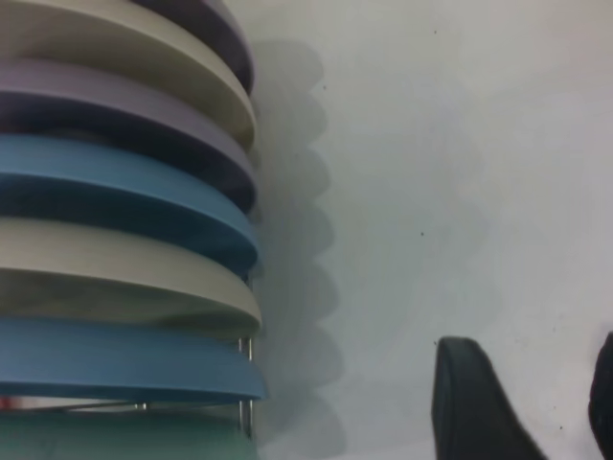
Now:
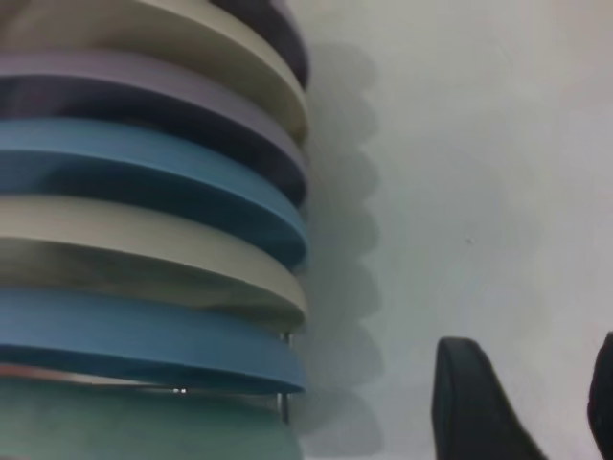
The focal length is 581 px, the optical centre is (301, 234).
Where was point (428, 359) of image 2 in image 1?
[387, 357]
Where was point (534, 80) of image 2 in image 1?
[479, 73]
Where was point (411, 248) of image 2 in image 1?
[366, 246]
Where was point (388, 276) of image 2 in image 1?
[344, 276]
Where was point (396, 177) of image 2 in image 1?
[347, 175]
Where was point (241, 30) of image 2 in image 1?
[177, 34]
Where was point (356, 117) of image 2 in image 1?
[306, 115]
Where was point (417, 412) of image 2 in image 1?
[378, 411]
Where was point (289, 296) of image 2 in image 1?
[242, 305]
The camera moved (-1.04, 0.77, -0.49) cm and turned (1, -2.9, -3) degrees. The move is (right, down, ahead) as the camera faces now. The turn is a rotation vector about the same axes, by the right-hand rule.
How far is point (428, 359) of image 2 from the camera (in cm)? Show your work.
In image 1: (387, 357)
Lens distortion: small
Corrected for the turn = (387, 357) rotated by (-1, 2.9, 3) degrees = (411, 374)
Parallax in x = 411 - 428 = -17 px
Pixels from centre = 411 - 301 = 110 px
Depth = (focal length · move right - pixels from centre · move ahead) / parallax = (581 · (-1.04) - 110 · (-0.49)) / (-17) = (-604.24 - (-53.9)) / (-17) = -550.34 / (-17) = 32.4 cm
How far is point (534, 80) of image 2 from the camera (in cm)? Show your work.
In image 1: (479, 73)
Lens distortion: small
Corrected for the turn = (479, 73) rotated by (-1, 2.9, 3) degrees = (519, 92)
Parallax in x = 519 - 534 = -15 px
Pixels from centre = 519 - 301 = 218 px
Depth = (focal length · move right - pixels from centre · move ahead) / parallax = (581 · (-1.04) - 218 · (-0.49)) / (-15) = (-604.24 - (-106.82)) / (-15) = -497.42 / (-15) = 33.2 cm
